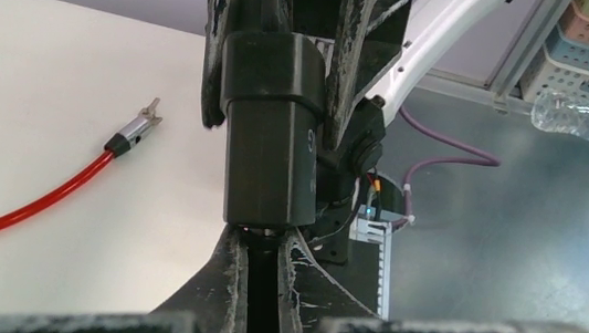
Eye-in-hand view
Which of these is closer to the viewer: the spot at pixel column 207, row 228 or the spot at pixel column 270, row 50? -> The spot at pixel column 270, row 50
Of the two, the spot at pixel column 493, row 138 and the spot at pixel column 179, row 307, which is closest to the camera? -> The spot at pixel column 179, row 307
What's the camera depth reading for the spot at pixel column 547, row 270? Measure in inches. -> Roughly 22 in
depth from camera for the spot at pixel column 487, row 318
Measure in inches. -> Roughly 19 in
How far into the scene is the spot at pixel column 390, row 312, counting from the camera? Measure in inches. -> Roughly 19 in
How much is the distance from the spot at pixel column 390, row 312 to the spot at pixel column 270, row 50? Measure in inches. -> Roughly 16 in
